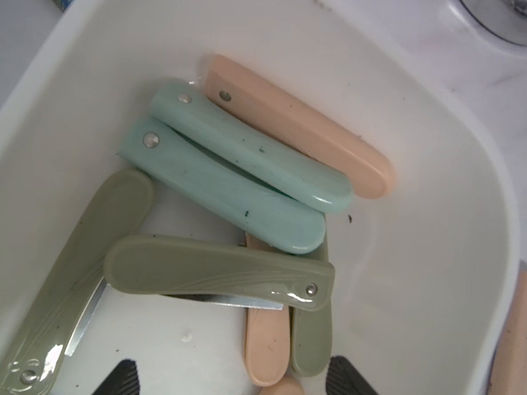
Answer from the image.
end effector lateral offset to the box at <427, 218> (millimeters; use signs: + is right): 93
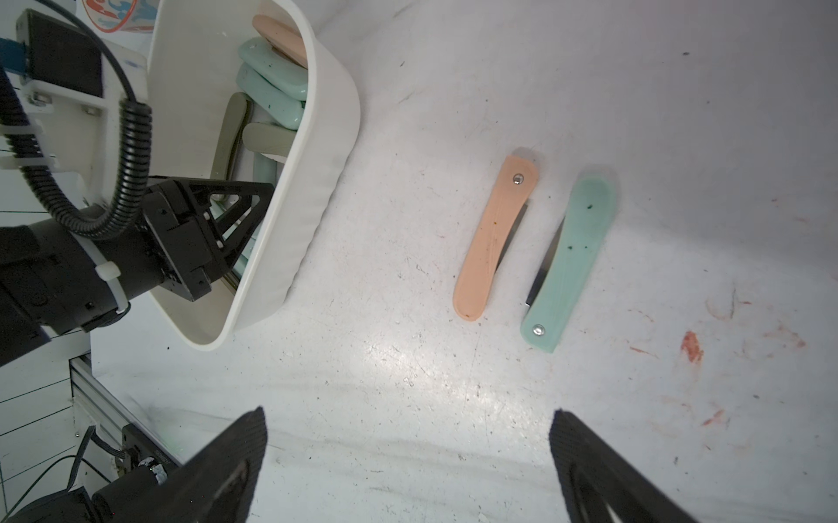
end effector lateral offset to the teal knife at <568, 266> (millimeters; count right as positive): 89
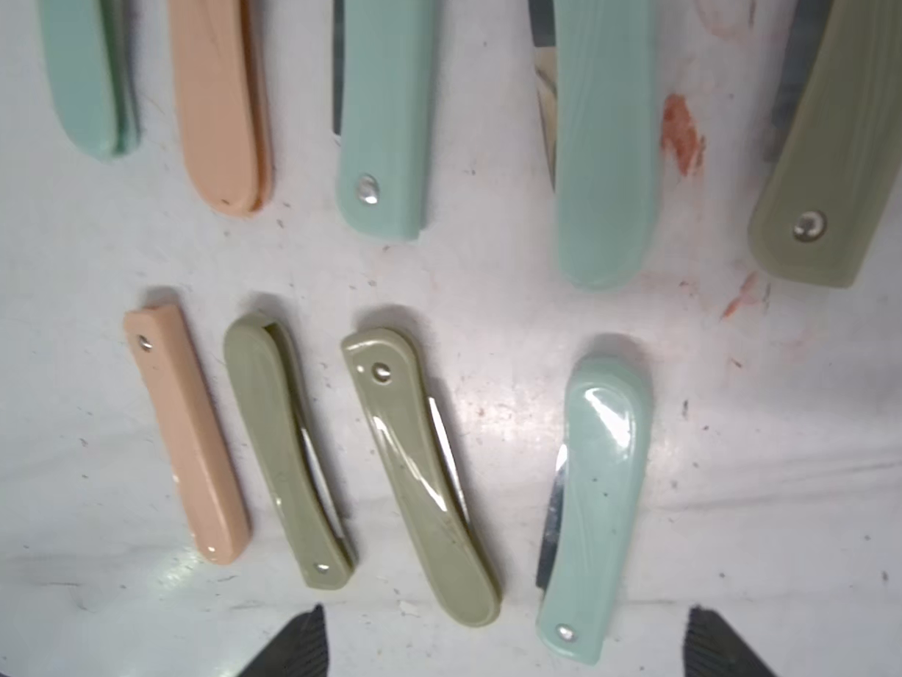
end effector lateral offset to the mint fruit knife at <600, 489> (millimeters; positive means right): 25
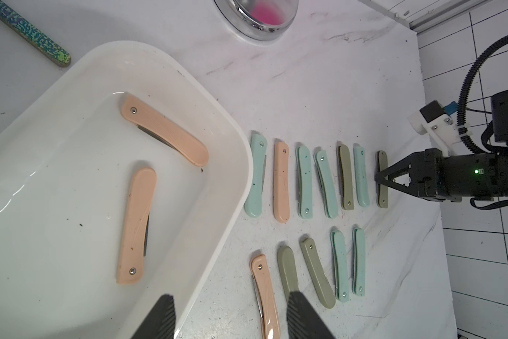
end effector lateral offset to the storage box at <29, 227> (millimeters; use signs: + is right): -147
